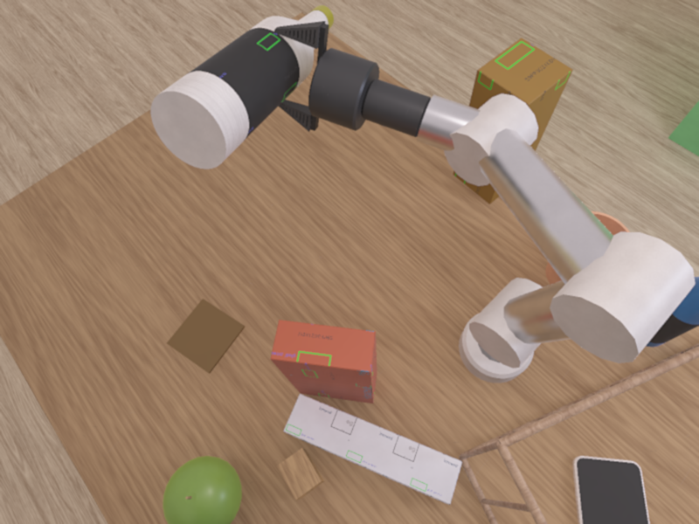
Question: How far is it from the bottle at (x=233, y=92) over to the box at (x=375, y=448)? Answer in cm. Reply in plain English.
Answer: Somewhere around 38.9 cm.

Question: How far is it from the block at (x=301, y=473) over to the spot at (x=373, y=145)? Answer in cm. Reply in plain English.
Answer: Somewhere around 48.3 cm.

Question: How far is it from the spot at (x=344, y=428) over to the tile at (x=205, y=335)? Answer in cm. Reply in plain English.
Answer: Somewhere around 22.4 cm.

